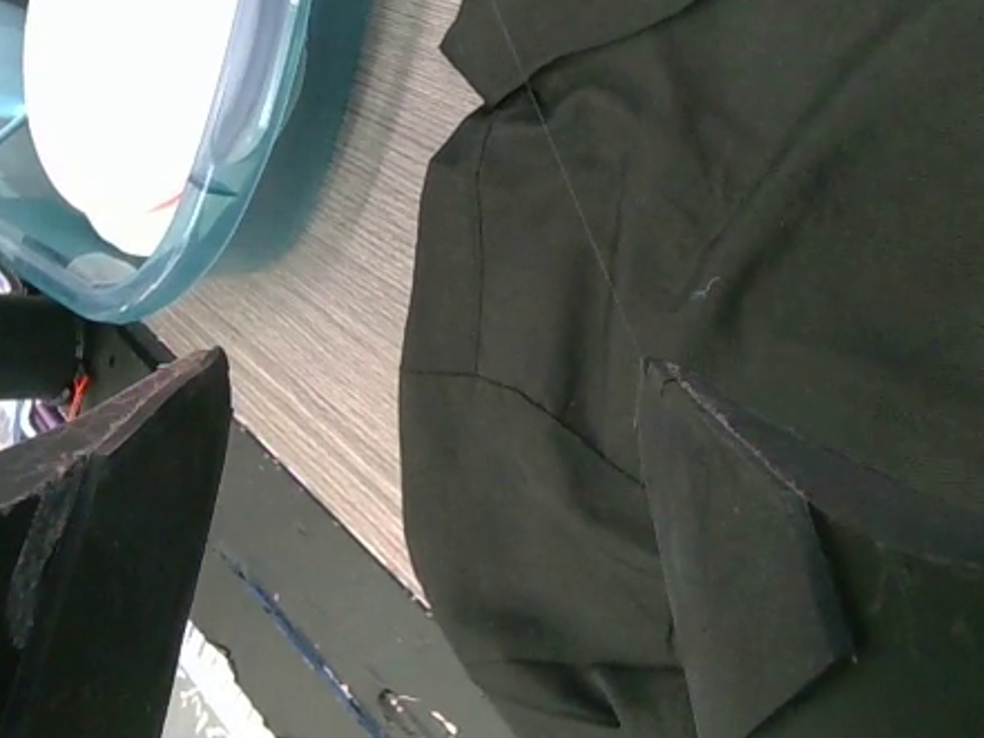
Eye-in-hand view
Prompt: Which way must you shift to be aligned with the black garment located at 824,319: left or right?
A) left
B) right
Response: B)

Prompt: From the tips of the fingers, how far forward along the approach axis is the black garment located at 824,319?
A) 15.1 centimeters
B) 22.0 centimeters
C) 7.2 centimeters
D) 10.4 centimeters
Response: C)

